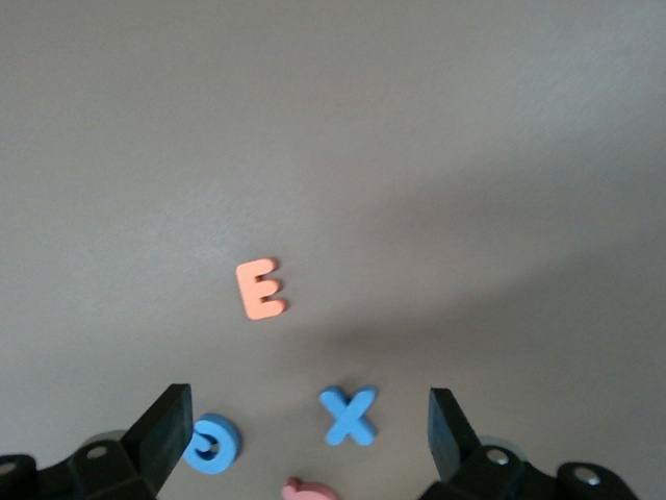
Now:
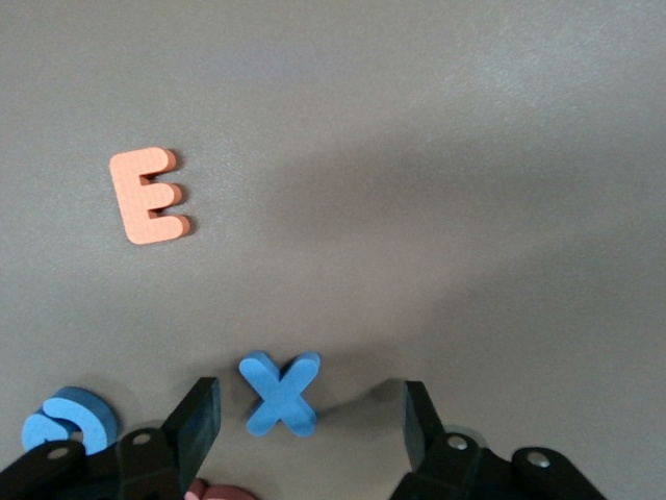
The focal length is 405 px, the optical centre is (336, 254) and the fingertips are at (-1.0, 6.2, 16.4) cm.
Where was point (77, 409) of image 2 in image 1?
[215, 428]
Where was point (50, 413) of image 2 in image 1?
[199, 430]
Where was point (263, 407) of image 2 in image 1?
[336, 425]
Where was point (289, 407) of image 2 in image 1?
[354, 424]
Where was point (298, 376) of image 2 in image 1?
[359, 402]
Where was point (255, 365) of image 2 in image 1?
[330, 395]
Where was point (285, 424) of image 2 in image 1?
[352, 437]
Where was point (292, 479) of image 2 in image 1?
[361, 478]
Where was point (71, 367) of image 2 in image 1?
[210, 400]
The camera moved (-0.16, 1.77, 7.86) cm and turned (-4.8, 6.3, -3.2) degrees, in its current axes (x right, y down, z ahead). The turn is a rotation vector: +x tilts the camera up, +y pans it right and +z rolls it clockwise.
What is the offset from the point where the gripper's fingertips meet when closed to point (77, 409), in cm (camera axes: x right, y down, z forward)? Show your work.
In image 1: (215, 428)
Lens distortion: small
Corrected for the turn = (215, 428) rotated by (4.8, -6.3, 3.2) degrees = (161, 387)
Parallax in x = 161 - 77 = 84 px
Pixels from centre = 161 - 336 = -175 px
Depth = (focal length × move right - pixels from centre × move ahead) / parallax = (405 × (-0.16) - (-175) × 7.86) / 84 = (-64.8 - (-1375.5)) / 84 = 1310.7 / 84 = 15.6 cm
Right of the camera ≈ -10.1 cm
Down from the camera ≈ 6.1 cm
Offset = (right, down, depth) - fingertips = (-10.1, 6.1, 15.6) - (-1.0, 6.2, 16.4) = (-9.1, -0.1, -0.8) cm
Is that point where the fingertips would close? no
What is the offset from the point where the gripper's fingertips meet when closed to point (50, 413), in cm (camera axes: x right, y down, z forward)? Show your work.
In image 1: (199, 430)
Lens distortion: small
Corrected for the turn = (199, 430) rotated by (4.8, -6.3, 3.2) degrees = (144, 389)
Parallax in x = 144 - 50 = 94 px
Pixels from centre = 144 - 336 = -192 px
Depth = (focal length × move right - pixels from centre × move ahead) / parallax = (405 × (-0.16) - (-192) × 7.86) / 94 = (-64.8 - (-1509.12)) / 94 = 1444.32 / 94 = 15.4 cm
Right of the camera = (x - centre x) × depth / focal length = (50 - 336) × 15.4 / 405 = -10.9 cm
Down from the camera = (y - centre y) × depth / focal length = (413 - 254) × 15.4 / 405 = 6.0 cm
Offset = (right, down, depth) - fingertips = (-10.9, 6.0, 15.4) - (-1.0, 6.2, 16.4) = (-9.9, -0.2, -1.0) cm
Is that point where the fingertips would close? no
